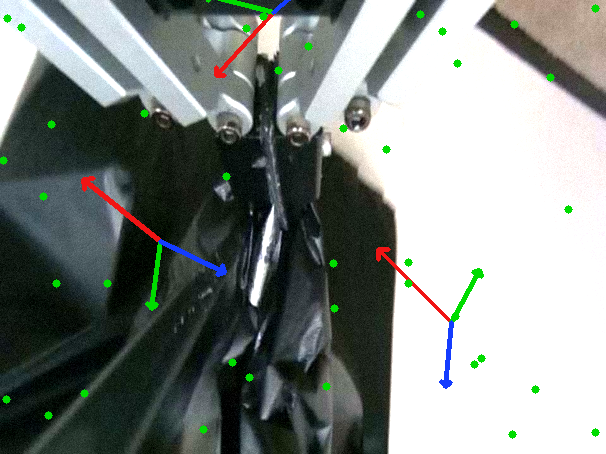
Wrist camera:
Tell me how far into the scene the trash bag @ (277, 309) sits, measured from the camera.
Its depth is about 127mm.
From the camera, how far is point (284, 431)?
The camera is 122mm from point (284, 431).
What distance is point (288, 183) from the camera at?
117mm from the camera.
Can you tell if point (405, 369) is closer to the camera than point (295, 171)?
Nope.
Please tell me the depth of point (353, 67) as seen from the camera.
Depth: 70mm.
